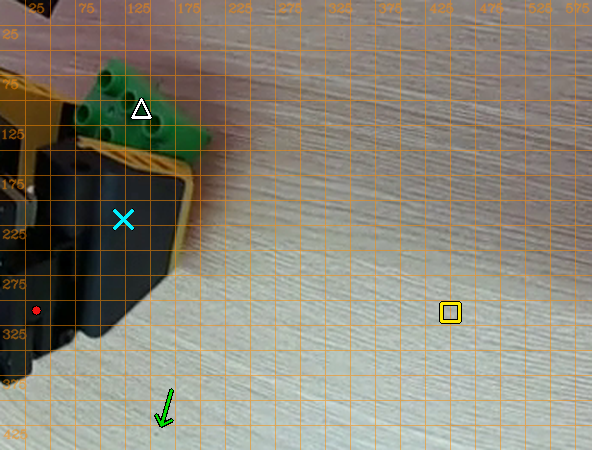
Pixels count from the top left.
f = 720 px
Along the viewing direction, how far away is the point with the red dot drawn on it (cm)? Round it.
~19 cm.
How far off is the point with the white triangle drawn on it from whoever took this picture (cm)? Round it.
~26 cm.
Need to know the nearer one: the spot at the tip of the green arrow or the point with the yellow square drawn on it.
The point with the yellow square drawn on it.
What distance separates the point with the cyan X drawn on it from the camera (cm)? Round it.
~21 cm.
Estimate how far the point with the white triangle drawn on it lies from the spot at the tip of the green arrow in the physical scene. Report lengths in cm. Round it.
~12 cm.
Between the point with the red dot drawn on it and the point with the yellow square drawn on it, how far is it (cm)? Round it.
~12 cm.
